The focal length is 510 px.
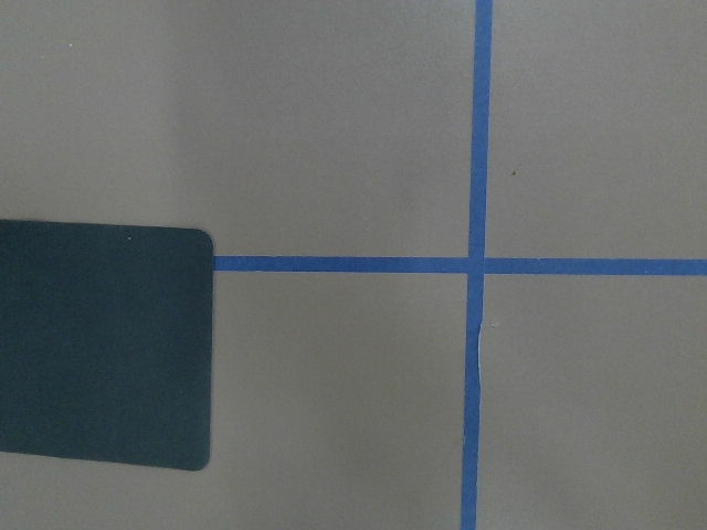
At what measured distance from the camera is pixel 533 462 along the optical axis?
32.9 cm

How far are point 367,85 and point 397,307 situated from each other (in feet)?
0.461

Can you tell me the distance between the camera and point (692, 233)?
12.09 inches

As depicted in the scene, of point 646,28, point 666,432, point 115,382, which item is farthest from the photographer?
point 115,382

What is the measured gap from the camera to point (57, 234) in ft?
1.125

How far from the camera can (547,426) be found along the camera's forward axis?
1.069ft

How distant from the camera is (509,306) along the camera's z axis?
1.053 feet

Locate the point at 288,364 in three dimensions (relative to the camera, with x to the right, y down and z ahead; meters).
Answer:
(-0.043, 0.067, 0.338)

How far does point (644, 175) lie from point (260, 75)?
244 millimetres

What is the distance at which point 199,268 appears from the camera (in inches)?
13.24

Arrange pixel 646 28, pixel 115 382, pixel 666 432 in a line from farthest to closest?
1. pixel 115 382
2. pixel 666 432
3. pixel 646 28

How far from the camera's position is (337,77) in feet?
1.041

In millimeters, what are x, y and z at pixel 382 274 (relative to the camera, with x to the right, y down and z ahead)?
(19, 7, 326)

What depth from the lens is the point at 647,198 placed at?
308 mm

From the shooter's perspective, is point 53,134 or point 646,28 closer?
point 646,28

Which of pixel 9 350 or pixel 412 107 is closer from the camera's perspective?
pixel 412 107

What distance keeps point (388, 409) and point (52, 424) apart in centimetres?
23.6

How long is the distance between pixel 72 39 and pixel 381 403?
0.312 m

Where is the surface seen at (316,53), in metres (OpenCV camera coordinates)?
(-0.023, -0.131, 0.317)

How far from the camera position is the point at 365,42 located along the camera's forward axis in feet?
1.030

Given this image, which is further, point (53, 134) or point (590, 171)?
point (53, 134)

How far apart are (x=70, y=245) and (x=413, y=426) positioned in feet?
0.851

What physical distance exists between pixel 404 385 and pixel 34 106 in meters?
0.306
